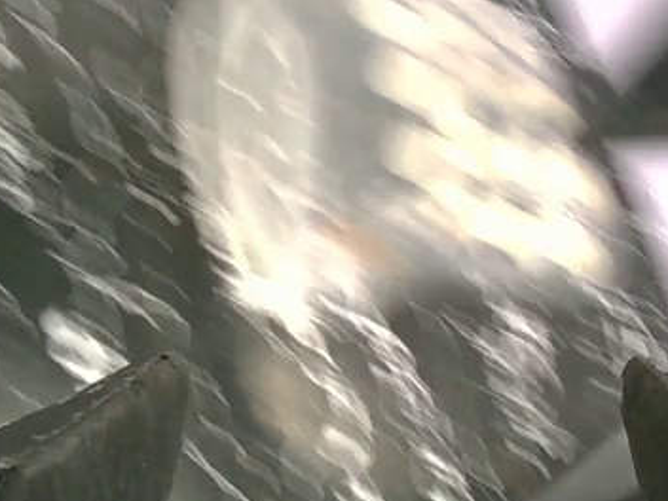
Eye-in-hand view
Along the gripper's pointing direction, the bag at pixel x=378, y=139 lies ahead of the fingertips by 36 cm.
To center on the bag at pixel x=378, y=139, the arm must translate left.
